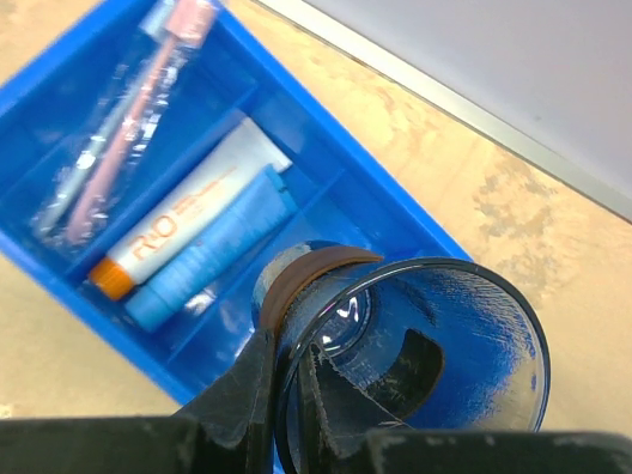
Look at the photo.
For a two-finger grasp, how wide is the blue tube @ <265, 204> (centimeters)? Around 3 centimeters, I'd say.
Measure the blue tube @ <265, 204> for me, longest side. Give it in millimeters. It comes to about 151 millimeters.
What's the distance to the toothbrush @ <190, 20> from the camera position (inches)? About 11 inches.
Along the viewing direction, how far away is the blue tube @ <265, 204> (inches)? I'd say 14 inches.
